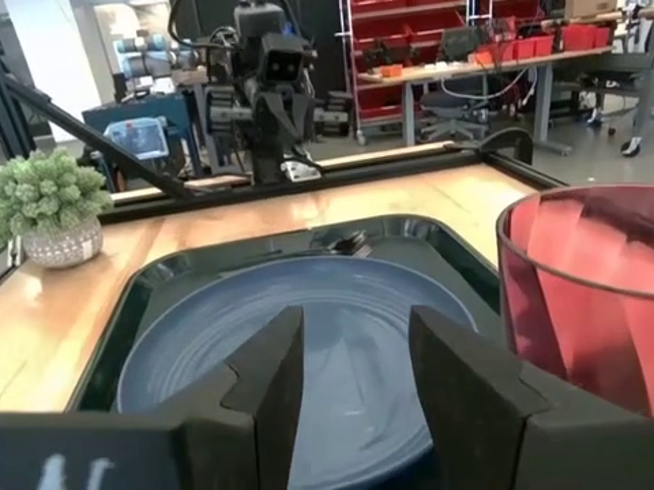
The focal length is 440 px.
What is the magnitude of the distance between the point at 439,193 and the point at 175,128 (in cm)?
230.2

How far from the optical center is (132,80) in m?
2.578

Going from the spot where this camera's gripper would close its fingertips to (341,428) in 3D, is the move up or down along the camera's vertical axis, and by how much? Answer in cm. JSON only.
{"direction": "down", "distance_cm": 8.8}

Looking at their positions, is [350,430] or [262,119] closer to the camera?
[350,430]

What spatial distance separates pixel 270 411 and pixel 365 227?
0.459 metres

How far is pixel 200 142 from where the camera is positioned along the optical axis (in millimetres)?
2836

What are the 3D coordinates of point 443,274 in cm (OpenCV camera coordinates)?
(11.0, 2.8, 42.2)

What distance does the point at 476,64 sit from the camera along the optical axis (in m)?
3.194

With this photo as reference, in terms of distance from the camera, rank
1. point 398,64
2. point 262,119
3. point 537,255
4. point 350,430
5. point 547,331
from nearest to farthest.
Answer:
1. point 547,331
2. point 537,255
3. point 350,430
4. point 262,119
5. point 398,64

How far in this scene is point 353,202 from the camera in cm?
64.8

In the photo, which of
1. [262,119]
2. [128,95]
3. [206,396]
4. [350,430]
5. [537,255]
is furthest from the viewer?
[128,95]

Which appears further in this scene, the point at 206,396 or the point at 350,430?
the point at 350,430

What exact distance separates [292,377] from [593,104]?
15.680 feet

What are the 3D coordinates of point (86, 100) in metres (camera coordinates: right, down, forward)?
(-2.417, -1.456, 4.325)

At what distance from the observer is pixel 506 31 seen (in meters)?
3.155

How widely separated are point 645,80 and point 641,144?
18.30 inches

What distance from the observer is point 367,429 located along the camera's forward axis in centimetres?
25.1

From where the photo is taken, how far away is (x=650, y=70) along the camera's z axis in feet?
10.102

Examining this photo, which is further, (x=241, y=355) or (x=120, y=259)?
(x=120, y=259)

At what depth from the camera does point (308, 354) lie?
319mm

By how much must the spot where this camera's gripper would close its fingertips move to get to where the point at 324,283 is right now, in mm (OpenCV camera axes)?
(-9, 16, 288)

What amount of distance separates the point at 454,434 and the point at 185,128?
276.6cm

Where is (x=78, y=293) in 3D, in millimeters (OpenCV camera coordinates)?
(-279, 54, 482)

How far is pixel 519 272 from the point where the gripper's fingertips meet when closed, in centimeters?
6.5

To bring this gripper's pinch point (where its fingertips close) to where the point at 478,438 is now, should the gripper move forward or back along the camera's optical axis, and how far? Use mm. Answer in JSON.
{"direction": "back", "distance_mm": 38}

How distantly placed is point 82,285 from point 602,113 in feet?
14.856

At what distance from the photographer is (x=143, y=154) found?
2492 mm
